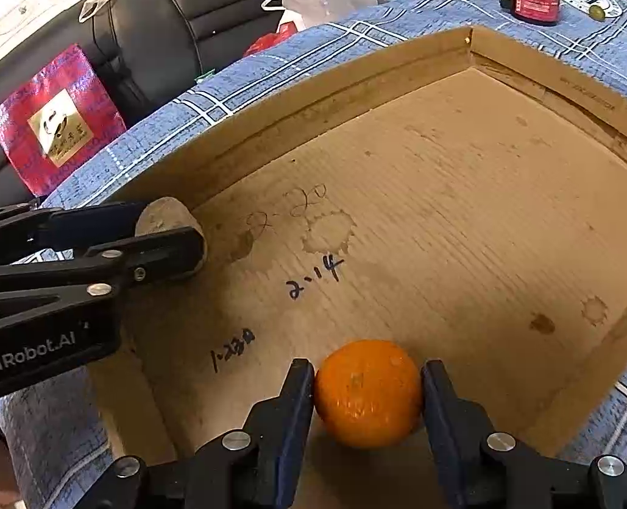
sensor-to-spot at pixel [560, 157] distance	0.178 m
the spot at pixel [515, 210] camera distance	0.163 m
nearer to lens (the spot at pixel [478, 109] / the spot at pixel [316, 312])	the spot at pixel [316, 312]
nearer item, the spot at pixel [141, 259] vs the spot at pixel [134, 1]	the spot at pixel [141, 259]
